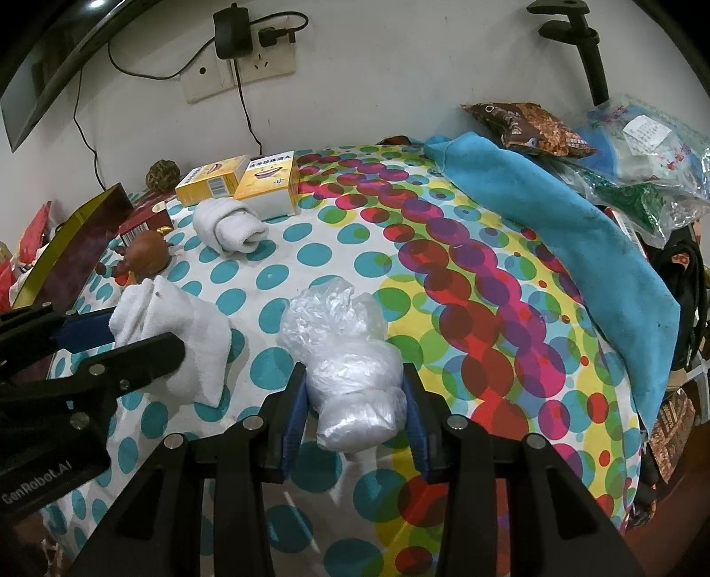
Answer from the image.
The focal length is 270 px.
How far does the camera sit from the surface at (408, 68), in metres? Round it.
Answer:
0.23 metres.
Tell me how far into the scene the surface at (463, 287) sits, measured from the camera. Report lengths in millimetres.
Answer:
158 millimetres.
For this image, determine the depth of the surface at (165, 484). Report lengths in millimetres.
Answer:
45 millimetres.
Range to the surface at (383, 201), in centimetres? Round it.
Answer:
22 centimetres.
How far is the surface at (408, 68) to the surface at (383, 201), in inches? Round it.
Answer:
8 inches.
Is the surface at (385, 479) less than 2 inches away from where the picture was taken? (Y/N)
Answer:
N.
